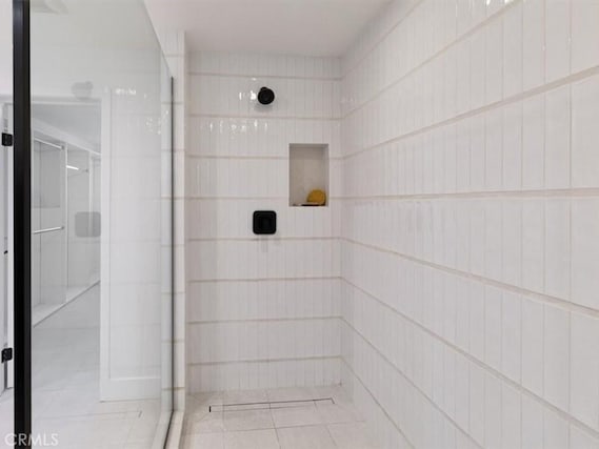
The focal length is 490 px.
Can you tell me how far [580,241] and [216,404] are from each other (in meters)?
2.75

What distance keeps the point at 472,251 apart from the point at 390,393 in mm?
1183

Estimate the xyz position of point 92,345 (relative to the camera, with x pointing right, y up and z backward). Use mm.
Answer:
(-523, -305, -1250)

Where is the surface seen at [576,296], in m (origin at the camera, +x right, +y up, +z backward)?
(0.67, -0.17, -1.17)

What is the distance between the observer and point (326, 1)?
8.47ft

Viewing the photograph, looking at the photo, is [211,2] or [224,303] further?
[224,303]

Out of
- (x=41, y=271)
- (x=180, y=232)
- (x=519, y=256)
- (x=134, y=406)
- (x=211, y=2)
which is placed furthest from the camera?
(x=180, y=232)

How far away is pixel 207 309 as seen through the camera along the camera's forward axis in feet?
11.5

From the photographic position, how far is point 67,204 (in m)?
1.06

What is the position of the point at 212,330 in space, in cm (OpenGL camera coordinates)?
(-62, -76, -352)

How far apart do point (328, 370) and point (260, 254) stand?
3.31 ft

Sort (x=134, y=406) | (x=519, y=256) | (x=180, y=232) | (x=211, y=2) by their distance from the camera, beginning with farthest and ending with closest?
(x=180, y=232), (x=211, y=2), (x=134, y=406), (x=519, y=256)

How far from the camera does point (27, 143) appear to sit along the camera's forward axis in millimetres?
824

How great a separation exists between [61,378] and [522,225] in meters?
1.23

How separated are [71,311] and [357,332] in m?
2.35

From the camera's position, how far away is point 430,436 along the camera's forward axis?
2.05 metres

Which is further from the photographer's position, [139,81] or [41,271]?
[139,81]

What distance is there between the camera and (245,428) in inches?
116

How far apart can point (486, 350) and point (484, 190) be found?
528mm

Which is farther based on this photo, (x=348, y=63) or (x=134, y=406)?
(x=348, y=63)

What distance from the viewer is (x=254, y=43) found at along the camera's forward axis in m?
3.29

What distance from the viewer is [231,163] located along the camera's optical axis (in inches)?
138

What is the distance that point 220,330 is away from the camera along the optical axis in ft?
11.6
